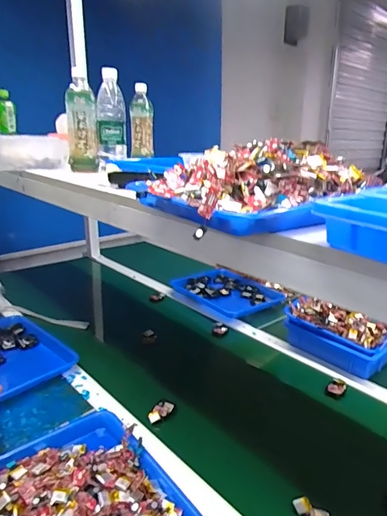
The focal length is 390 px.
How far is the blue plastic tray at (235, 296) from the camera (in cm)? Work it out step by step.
Opposite edges: (170, 282), (285, 301)
Real size ≈ 38.2 cm
Size in the image = sqrt((285 - 170)^2 + (301 - 282)^2) = 117 px
Depth = focal length * real size / size in the image = 390 * 38.2 / 117 = 127.3 cm
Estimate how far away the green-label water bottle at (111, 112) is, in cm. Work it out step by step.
Opposite edges: (110, 67), (112, 156)
Real size ≈ 20.6 cm
Size in the image = sqrt((112 - 110)^2 + (156 - 67)^2) = 89 px
Depth = focal length * real size / size in the image = 390 * 20.6 / 89 = 90.3 cm
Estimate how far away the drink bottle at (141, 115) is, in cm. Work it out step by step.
Opposite edges: (141, 82), (142, 157)
Real size ≈ 21.1 cm
Size in the image = sqrt((142 - 141)^2 + (157 - 82)^2) = 75 px
Depth = focal length * real size / size in the image = 390 * 21.1 / 75 = 109.7 cm
